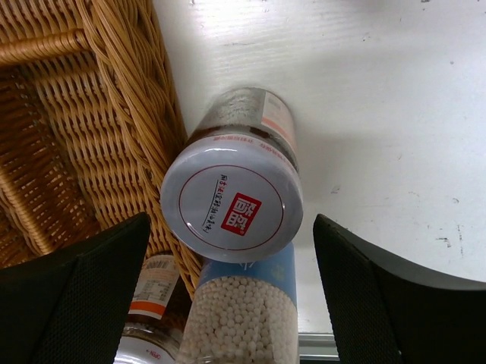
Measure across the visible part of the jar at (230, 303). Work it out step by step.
Real size ~ 5.4 cm
Endpoints: (193, 303), (295, 303)
Size in the image = 295 - 193 = 102 px
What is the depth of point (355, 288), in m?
0.09
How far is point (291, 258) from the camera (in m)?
0.19
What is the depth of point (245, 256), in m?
0.14
